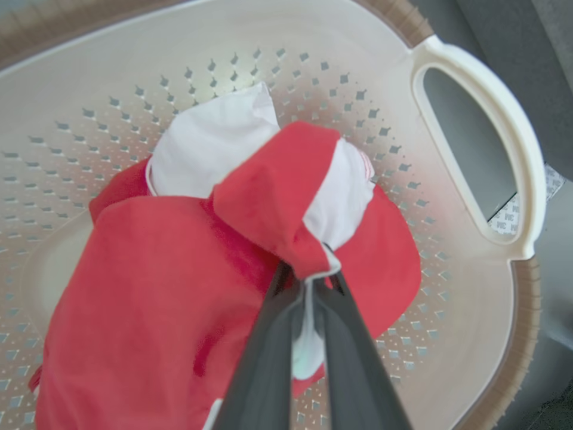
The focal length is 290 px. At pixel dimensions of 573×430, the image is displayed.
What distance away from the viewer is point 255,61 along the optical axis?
0.503 ft

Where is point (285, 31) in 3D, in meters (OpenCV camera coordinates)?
(-0.001, -0.085, 0.137)

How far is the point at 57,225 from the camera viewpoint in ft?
0.642

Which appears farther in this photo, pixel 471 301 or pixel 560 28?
pixel 560 28

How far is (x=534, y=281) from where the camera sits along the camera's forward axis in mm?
122

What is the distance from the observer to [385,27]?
11.9 cm

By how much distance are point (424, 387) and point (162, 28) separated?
22.4 cm

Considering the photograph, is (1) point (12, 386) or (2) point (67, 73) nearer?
(2) point (67, 73)

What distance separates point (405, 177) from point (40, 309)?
276 mm

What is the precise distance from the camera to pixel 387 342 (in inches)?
7.91

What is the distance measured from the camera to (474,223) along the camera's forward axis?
142 millimetres

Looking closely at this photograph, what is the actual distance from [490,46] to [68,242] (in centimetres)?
36.4

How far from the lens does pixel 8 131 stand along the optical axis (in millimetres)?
120

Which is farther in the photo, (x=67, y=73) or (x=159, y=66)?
(x=159, y=66)

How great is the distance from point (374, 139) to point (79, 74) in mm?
142

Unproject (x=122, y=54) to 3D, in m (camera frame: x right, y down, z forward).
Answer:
(-0.067, -0.066, 0.123)

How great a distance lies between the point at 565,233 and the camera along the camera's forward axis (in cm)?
38.4

